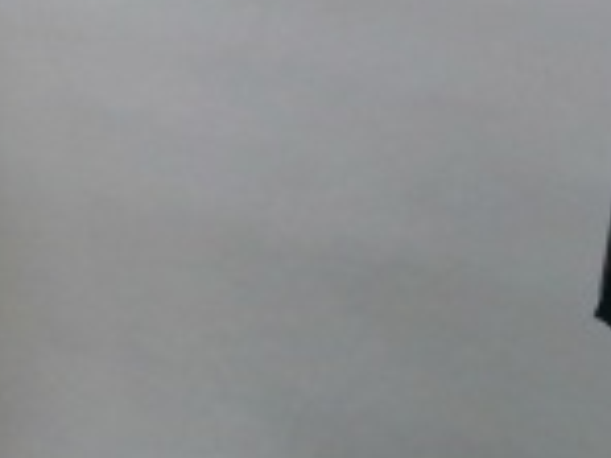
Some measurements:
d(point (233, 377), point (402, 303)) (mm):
34
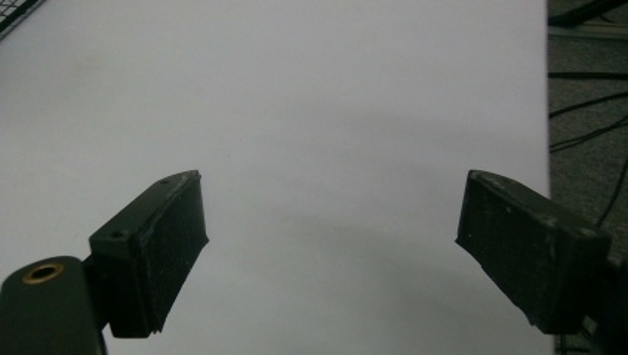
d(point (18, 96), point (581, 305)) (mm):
328
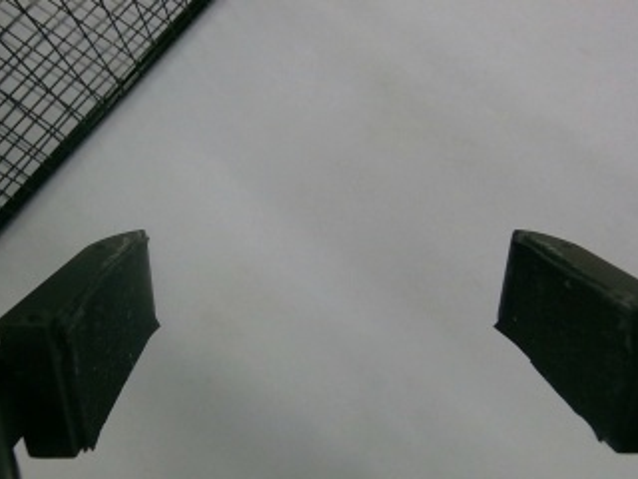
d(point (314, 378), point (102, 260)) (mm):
135
